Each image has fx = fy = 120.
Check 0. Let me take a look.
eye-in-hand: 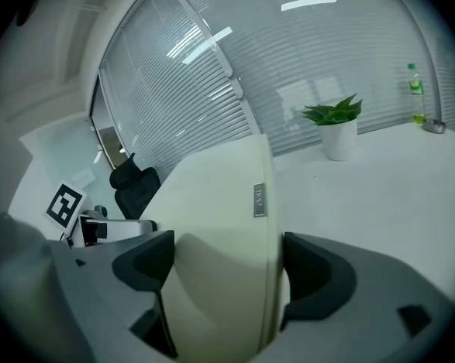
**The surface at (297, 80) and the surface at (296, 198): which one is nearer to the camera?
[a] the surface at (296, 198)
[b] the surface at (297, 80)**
a

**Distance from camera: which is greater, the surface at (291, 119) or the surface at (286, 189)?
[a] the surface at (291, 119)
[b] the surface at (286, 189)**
a

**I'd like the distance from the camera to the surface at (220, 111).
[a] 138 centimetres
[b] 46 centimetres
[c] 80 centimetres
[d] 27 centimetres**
b

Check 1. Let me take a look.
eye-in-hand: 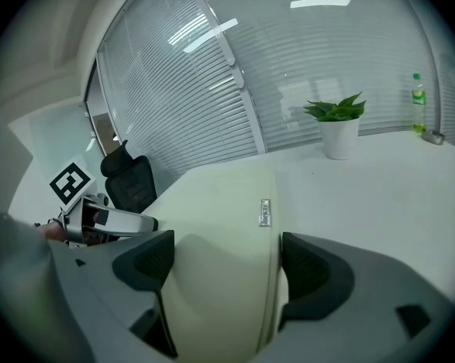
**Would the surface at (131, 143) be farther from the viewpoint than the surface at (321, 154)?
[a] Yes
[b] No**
a

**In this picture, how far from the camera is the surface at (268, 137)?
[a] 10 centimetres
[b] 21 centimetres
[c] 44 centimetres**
c

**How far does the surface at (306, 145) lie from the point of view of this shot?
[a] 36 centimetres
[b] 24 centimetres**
a

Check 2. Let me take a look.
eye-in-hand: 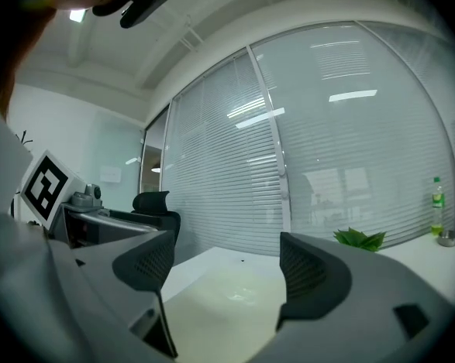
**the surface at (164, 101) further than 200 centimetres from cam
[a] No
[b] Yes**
a

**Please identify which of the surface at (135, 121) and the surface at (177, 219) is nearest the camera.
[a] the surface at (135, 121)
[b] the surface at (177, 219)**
b

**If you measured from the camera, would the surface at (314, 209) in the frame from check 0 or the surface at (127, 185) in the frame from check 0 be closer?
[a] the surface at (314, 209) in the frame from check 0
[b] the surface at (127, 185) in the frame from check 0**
a

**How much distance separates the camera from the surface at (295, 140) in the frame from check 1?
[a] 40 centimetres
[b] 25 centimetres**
a

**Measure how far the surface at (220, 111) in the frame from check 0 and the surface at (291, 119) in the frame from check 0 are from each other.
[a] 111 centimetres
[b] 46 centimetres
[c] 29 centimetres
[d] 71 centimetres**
c

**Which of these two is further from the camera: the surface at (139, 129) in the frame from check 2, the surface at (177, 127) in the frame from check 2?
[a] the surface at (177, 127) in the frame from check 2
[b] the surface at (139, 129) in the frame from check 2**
b

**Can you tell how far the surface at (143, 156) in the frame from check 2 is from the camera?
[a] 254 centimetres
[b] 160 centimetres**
b

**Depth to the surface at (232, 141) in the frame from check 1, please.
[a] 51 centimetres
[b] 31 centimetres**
a

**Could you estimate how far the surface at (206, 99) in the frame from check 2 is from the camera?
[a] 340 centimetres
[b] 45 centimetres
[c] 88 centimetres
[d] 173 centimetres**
c

